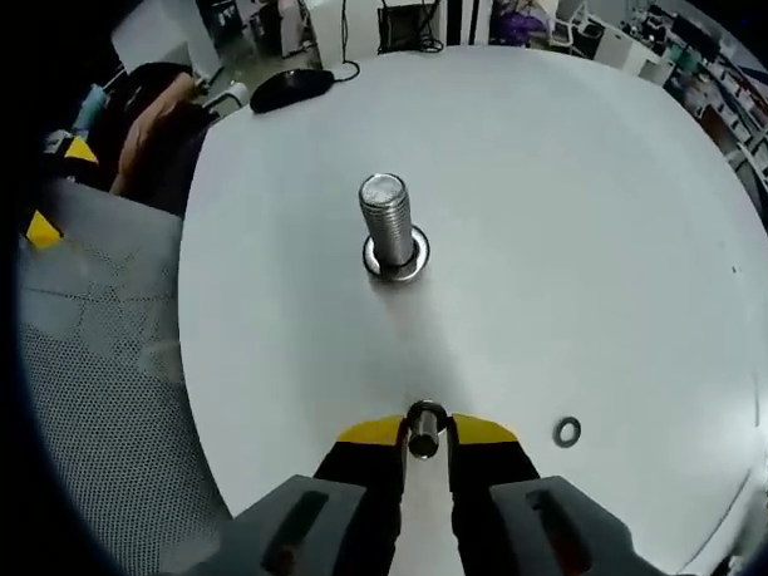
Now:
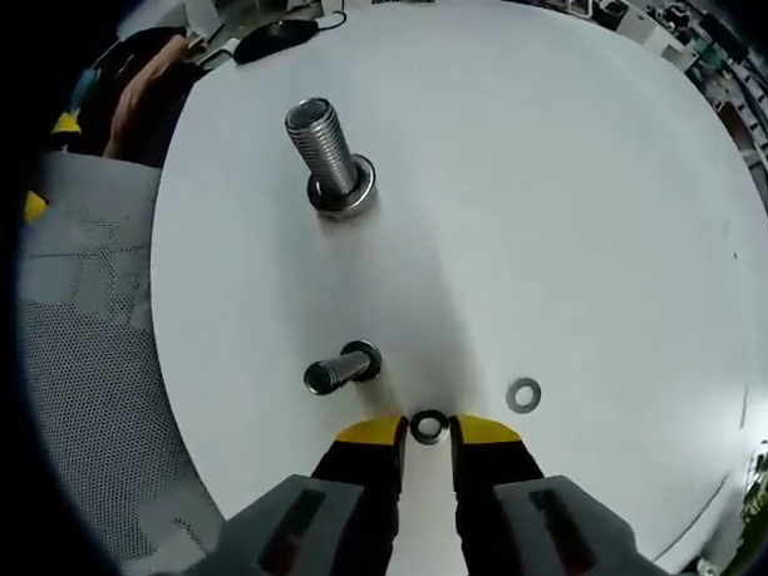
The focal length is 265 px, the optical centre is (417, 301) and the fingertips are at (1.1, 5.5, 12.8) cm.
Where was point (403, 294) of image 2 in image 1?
[455, 354]
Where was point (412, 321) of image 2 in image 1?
[464, 377]
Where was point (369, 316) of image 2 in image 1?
[422, 374]
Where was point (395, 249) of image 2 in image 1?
[447, 314]
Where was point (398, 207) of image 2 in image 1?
[446, 274]
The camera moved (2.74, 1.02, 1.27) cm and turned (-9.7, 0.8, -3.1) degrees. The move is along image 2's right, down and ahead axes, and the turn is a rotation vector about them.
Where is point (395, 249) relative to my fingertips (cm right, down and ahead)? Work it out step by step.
In image 1: (447, 314)
Lens distortion: small
Without the rotation = (447, 314) rotated by (9.7, -0.8, 3.1) degrees = (444, 271)
Parallax in x = 444 - 395 = 49 px
Pixels from centre = 444 - 417 = 27 px
Depth = (focal length × move right - pixels from centre × move ahead) / parallax = (265 × 2.74 - 27 × 1.27) / 49 = (726.1 - 34.29) / 49 = 691.81 / 49 = 14.1 cm
Right of the camera = (x - centre x) × depth / focal length = (395 - 417) × 14.1 / 265 = -1.2 cm
Down from the camera = (y - centre y) × depth / focal length = (249 - 301) × 14.1 / 265 = -2.8 cm
Offset = (right, down, depth) - fingertips = (-1.2, -2.8, 14.1) - (1.1, 5.5, 12.8) = (-2.3, -8.3, 1.3) cm
If I closed now, would that point be between the fingertips? no
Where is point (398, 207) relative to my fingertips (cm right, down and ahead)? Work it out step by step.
In image 1: (446, 274)
Lens distortion: small
Without the rotation = (446, 274) rotated by (9.7, -0.8, 3.1) degrees = (446, 229)
Parallax in x = 446 - 398 = 48 px
Pixels from centre = 446 - 417 = 29 px
Depth = (focal length × move right - pixels from centre × move ahead) / parallax = (265 × 2.74 - 29 × 1.27) / 48 = (726.1 - 36.83) / 48 = 689.27 / 48 = 14.4 cm
Right of the camera ≈ -1.1 cm
Down from the camera ≈ -5.3 cm
Offset = (right, down, depth) - fingertips = (-1.1, -5.3, 14.4) - (1.1, 5.5, 12.8) = (-2.2, -10.8, 1.6) cm
If I closed now, would that point be between the fingertips? no
